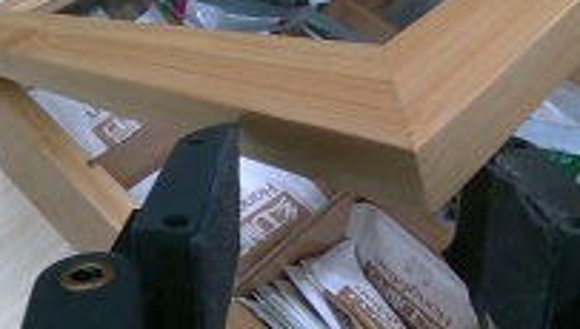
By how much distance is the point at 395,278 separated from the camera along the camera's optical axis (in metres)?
0.239

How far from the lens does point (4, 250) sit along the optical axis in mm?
278

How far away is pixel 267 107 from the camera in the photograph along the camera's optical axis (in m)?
0.103

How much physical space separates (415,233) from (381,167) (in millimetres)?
138

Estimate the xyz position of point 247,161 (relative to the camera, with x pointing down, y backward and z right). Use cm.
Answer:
(-0.1, -25.3, -1.7)

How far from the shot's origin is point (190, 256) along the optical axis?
74 mm

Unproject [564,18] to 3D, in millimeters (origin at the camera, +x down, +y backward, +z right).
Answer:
(-23, -98, 44)

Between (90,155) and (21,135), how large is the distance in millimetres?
33

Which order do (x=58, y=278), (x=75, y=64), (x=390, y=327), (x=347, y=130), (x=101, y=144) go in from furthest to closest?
(x=101, y=144)
(x=390, y=327)
(x=75, y=64)
(x=347, y=130)
(x=58, y=278)

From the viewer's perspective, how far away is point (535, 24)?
0.319 feet

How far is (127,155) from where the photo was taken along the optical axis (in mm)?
234

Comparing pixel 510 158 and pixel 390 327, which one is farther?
pixel 390 327

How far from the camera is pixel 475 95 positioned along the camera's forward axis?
0.089 metres

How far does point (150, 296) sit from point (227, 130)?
0.033 m

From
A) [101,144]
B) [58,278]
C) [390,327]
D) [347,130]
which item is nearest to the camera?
[58,278]

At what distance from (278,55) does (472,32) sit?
0.038 meters

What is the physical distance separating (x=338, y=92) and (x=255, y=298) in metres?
0.118

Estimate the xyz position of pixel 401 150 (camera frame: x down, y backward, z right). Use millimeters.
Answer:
(-2, -85, 15)

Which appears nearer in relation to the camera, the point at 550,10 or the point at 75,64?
the point at 550,10

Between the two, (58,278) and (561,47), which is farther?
(561,47)

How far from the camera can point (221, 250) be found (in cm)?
8.7

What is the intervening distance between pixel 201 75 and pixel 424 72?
0.052 m

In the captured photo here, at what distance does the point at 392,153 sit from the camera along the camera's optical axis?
0.284 feet
